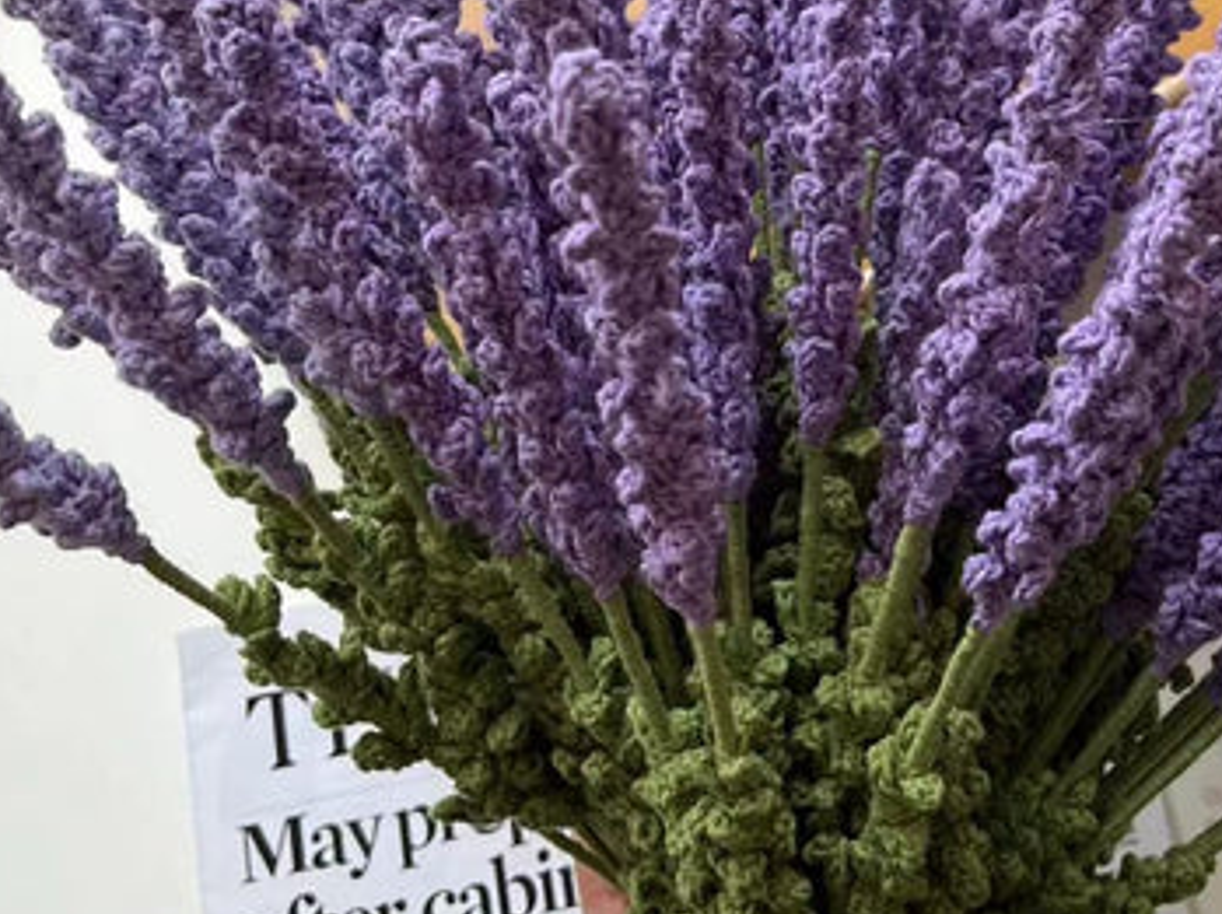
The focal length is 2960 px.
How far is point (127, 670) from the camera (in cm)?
104.9
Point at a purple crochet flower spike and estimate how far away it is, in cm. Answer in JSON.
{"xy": [1017, 229], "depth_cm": 63.5}
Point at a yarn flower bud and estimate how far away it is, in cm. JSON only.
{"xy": [635, 330], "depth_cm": 59.9}
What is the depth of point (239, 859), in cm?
101.2
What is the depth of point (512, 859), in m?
1.003
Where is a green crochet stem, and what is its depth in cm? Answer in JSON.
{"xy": [810, 534], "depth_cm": 74.2}
